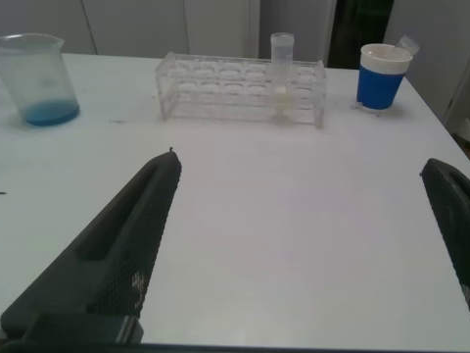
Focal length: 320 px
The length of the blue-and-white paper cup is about 0.102 metres.
